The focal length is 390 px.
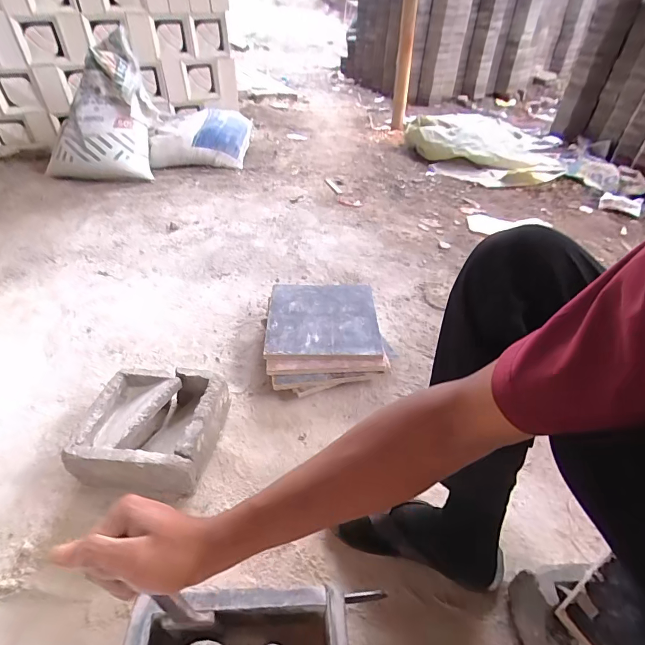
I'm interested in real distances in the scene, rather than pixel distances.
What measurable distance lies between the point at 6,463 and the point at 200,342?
41.0 centimetres

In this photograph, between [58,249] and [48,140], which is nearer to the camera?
[58,249]

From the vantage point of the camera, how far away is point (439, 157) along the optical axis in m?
2.158

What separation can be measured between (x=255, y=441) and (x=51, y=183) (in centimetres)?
147.5

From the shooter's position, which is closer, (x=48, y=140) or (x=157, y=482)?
(x=157, y=482)

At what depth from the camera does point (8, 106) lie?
1672 millimetres

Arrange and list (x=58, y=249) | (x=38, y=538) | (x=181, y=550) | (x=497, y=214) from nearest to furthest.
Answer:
(x=181, y=550) → (x=38, y=538) → (x=58, y=249) → (x=497, y=214)

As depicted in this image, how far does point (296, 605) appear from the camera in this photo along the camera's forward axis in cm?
45.3

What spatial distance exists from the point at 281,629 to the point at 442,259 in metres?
1.105

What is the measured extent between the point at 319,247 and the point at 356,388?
1.923 ft

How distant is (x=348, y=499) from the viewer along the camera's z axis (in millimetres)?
343

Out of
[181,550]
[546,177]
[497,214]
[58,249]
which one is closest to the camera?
[181,550]

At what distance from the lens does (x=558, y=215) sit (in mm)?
1679

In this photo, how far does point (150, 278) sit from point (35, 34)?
1295mm

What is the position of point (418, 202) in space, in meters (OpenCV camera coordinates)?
(0.417, -0.523, 1.703)

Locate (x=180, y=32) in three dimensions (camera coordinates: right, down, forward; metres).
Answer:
(-0.592, -1.210, 1.632)

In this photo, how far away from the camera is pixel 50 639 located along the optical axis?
1.667 ft

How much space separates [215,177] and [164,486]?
135.4cm

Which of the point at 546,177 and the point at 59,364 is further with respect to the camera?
the point at 546,177

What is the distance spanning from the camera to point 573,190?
188.8cm

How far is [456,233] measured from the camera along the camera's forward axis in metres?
1.490

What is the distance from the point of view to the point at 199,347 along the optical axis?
91.9 cm

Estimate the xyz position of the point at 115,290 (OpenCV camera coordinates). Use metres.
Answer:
(-0.548, -0.084, 1.038)
